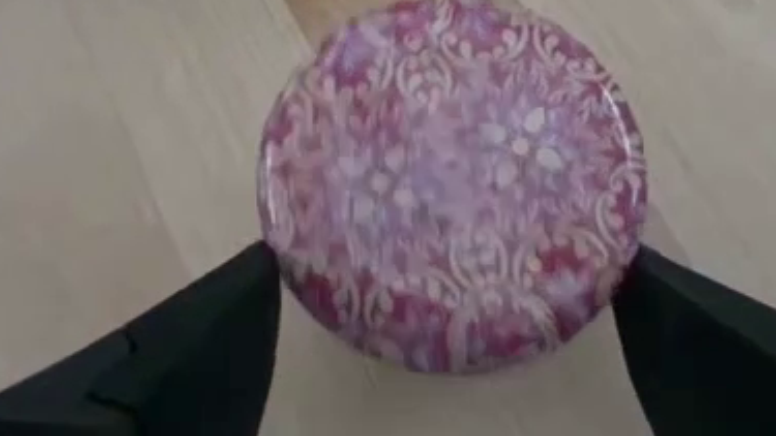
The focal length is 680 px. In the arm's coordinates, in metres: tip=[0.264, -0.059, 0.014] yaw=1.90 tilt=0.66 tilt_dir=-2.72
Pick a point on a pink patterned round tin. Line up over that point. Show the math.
Pink patterned round tin: pixel (450, 178)
Where the gripper would land: (456, 275)
Error right in the picture ≈ -0.001 m
Error up in the picture ≈ 0.011 m
Picture right, in the arm's axes = (cos(yaw), sin(yaw)) = (cos(1.90), sin(1.90)) = (-0.323, 0.946)
Picture up, in the arm's axes = (-sin(yaw), cos(yaw)) = (-0.946, -0.323)
Move = error right × picture right + error up × picture up = -0.001 × (-0.323, 0.946) + 0.011 × (-0.946, -0.323) = (-0.010, -0.004) m
New position = tip + move = (0.264, -0.059) + (-0.010, -0.004) = (0.254, -0.063) m
Length of the move = √((-0.010)² + (-0.004)²) = 0.011 m
Lined up already (within 0.02 m)? 0.011 < 0.02, so yes
